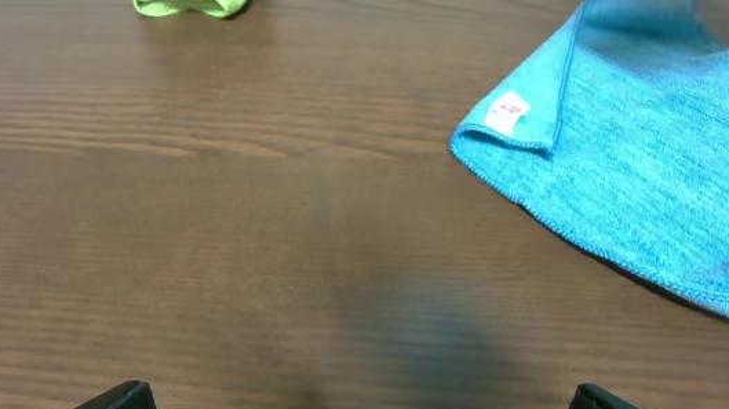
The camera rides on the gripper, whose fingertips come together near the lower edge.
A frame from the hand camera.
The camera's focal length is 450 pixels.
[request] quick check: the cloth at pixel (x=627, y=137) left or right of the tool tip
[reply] right
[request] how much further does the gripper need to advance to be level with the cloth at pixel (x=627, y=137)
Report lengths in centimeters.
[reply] 24.8 cm
